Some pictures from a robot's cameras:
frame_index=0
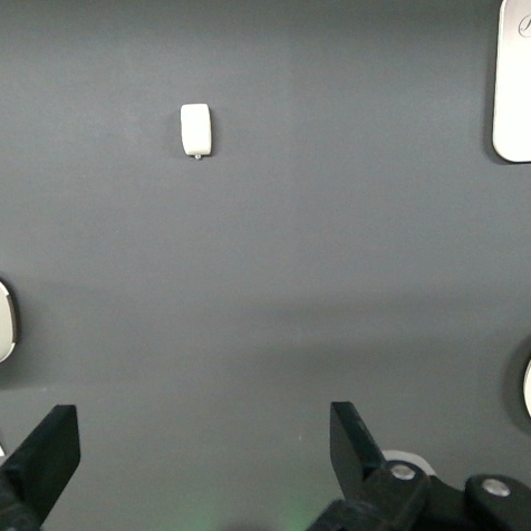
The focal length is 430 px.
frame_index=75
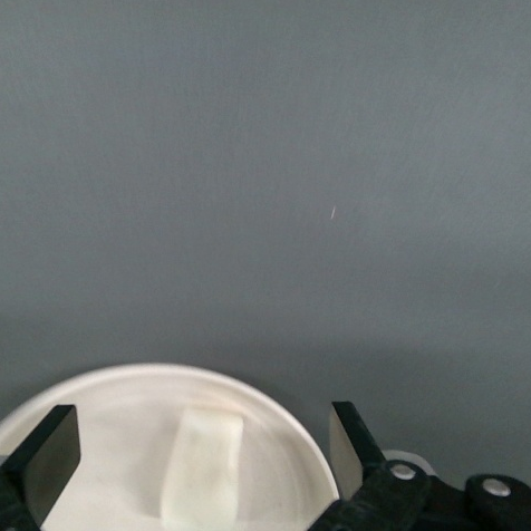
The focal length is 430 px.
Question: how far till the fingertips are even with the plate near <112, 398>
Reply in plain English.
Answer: About 5.7 centimeters, forward only.

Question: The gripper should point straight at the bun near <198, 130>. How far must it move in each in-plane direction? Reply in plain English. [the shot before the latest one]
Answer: 3.5 centimeters left and 20.1 centimeters up in the gripper frame.

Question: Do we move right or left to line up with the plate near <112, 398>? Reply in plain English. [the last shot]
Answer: It's left for the plate near <112, 398>.

